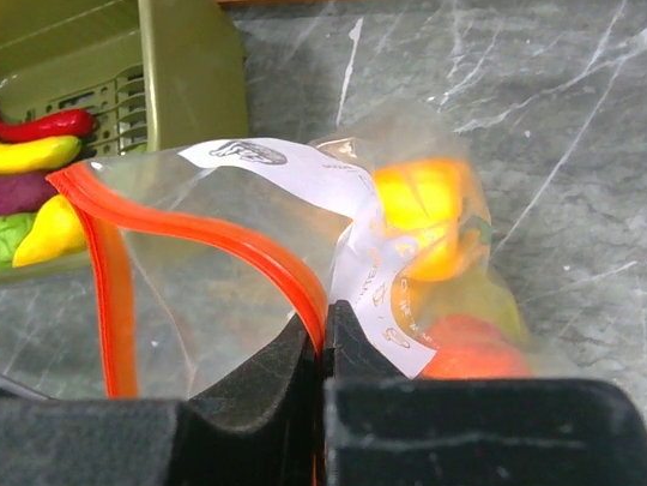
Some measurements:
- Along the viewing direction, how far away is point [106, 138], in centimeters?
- Maybe 54.0 centimeters.
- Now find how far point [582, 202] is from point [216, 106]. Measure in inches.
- Around 11.5 inches.
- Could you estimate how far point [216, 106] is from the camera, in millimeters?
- That's 413 millimeters.
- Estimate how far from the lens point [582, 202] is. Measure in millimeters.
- Around 381 millimeters.
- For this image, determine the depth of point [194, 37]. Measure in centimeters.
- Close to 39.3 centimeters.
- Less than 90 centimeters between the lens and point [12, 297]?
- yes
